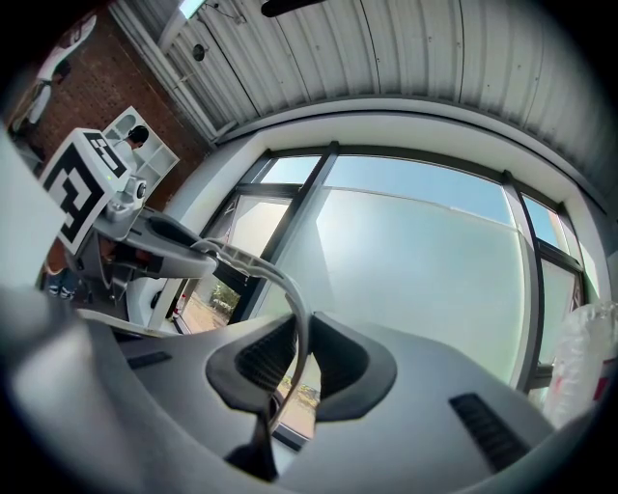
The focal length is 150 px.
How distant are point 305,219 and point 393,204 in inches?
24.18

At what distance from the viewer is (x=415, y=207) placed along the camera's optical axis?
80.3 centimetres

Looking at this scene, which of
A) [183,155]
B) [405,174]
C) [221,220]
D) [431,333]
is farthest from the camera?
[183,155]

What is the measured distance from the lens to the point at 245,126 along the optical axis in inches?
59.10

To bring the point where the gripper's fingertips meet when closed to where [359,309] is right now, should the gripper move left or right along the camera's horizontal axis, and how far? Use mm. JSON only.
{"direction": "right", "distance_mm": 263}

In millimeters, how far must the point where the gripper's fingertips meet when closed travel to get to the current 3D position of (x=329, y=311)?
681

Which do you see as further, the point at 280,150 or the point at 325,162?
the point at 280,150

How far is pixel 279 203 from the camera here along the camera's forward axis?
1.26 m

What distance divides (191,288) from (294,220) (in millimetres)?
1164

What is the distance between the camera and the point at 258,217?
4.292 ft

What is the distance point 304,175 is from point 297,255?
0.84 m

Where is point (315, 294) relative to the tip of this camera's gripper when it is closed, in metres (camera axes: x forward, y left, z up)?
(0.663, -0.046, -0.233)

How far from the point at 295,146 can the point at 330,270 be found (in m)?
1.45

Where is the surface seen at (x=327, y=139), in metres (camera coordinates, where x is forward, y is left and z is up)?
(1.261, -0.196, 1.023)

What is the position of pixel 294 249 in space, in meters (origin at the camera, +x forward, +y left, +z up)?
(0.952, 0.092, -0.045)

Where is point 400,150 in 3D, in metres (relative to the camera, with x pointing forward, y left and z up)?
(1.025, -0.806, 0.802)

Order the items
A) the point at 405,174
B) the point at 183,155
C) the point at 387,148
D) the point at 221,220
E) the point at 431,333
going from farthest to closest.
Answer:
1. the point at 183,155
2. the point at 221,220
3. the point at 387,148
4. the point at 405,174
5. the point at 431,333

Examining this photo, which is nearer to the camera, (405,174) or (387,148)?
(405,174)

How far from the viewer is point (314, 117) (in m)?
1.14

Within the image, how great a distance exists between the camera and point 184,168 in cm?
162.2

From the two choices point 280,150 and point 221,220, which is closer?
point 221,220

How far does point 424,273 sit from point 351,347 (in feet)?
2.67

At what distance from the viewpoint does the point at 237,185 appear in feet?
4.72

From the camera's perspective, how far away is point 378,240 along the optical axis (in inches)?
31.33

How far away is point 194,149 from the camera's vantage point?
5.362 feet

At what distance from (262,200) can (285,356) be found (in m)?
1.45

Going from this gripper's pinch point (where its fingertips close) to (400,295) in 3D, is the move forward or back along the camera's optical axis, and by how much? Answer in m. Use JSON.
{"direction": "forward", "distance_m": 0.521}
